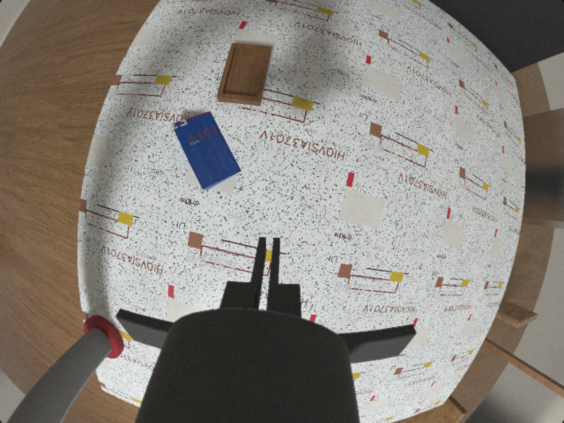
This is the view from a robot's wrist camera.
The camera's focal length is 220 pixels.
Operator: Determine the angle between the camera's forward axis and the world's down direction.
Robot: 7°
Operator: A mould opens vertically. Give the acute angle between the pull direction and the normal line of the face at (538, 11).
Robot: 90°
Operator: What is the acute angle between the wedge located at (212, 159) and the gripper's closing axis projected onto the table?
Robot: 60°
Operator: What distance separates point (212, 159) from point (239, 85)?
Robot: 0.113m
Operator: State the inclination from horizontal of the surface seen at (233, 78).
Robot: 0°
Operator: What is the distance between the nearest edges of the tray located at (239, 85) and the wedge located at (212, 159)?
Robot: 0.017m
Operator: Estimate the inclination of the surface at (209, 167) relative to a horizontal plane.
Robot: 27°
